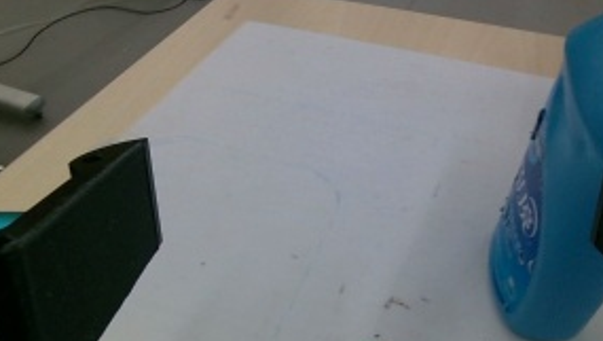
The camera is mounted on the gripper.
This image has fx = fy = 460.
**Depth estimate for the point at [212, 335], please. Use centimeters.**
27.6 cm

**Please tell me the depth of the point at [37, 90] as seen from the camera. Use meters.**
1.653 m

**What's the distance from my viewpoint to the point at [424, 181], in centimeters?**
34.7 cm

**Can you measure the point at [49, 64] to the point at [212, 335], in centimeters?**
179.2 cm

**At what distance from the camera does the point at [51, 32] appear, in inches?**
75.7 in

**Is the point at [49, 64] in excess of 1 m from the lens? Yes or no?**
yes

